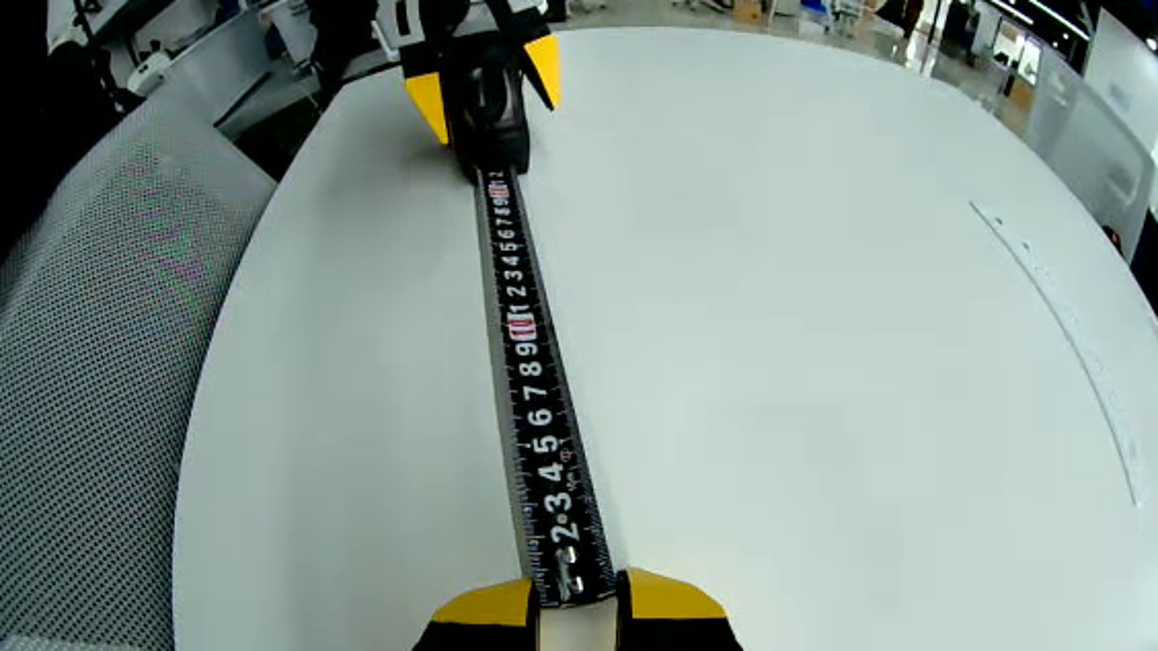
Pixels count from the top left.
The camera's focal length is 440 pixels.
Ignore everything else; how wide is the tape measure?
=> 25mm
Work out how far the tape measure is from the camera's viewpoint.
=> 126mm
